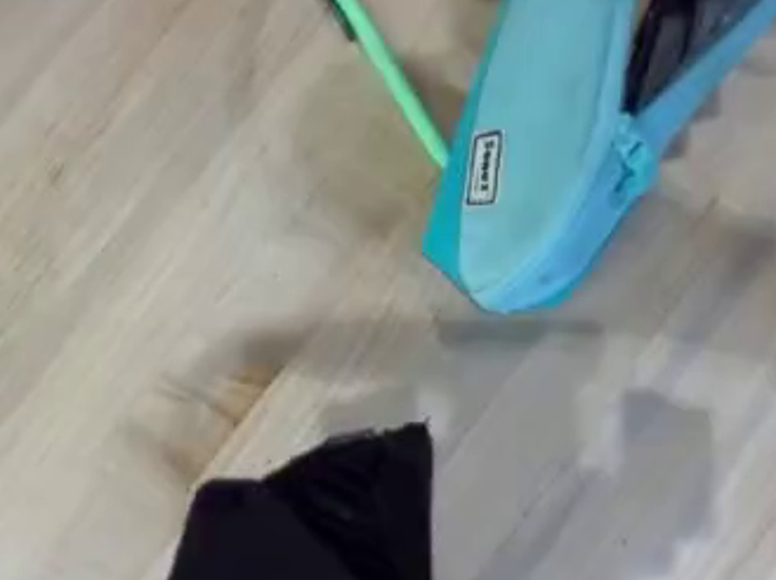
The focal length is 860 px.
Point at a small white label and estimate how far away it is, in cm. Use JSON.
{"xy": [484, 163], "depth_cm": 38.2}
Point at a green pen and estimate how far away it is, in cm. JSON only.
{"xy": [390, 76], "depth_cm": 42.2}
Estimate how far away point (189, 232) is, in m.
0.42
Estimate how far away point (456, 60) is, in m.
0.43
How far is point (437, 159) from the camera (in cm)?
42.3
